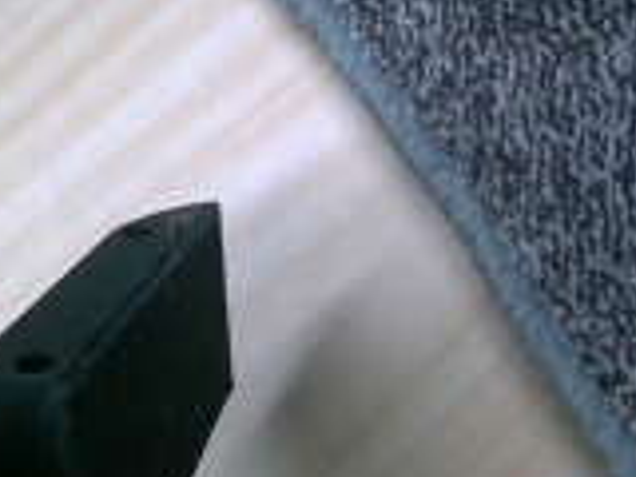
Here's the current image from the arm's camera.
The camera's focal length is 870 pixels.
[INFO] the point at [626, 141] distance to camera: 9.4 cm
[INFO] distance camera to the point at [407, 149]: 10.5 cm
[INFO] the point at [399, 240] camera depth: 11.7 cm
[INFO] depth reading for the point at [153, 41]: 13.7 cm
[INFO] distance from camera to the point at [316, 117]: 12.5 cm
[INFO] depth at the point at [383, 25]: 10.6 cm
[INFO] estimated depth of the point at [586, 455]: 10.0 cm
